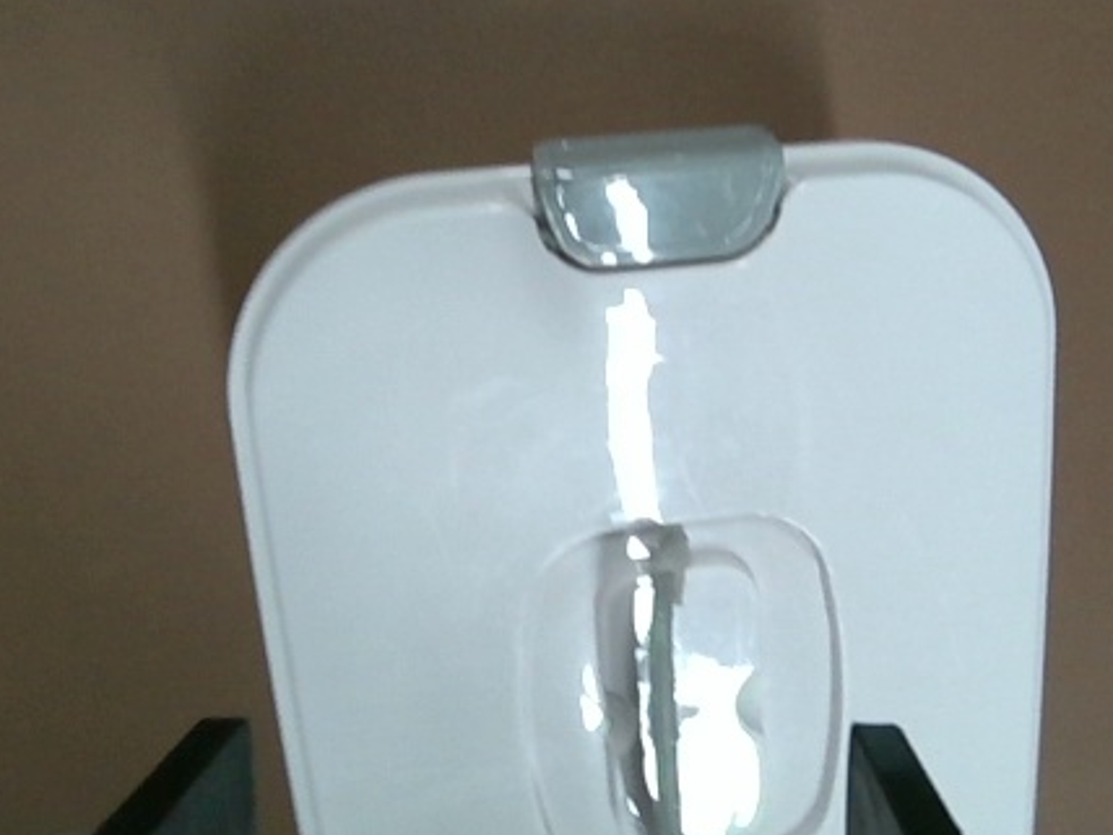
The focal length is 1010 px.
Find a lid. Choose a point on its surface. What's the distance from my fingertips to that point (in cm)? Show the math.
Where the fingertips would meet: at (550, 777), depth ≈ 16.4 cm
Lid: at (620, 521), depth ≈ 28.9 cm
Ahead = object depth − fingertip depth = 28.9 − 16.4 = 12.5 cm
Right of the fingertips ≈ 1.2 cm
Down from the fingertips ≈ -2.6 cm
Total distance = √(ahead² + right² + down²) = √(12.5² + 1.2² + (-2.6)²) = 12.8 cm
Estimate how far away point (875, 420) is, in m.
0.29
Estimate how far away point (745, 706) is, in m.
0.31
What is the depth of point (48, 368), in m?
0.40
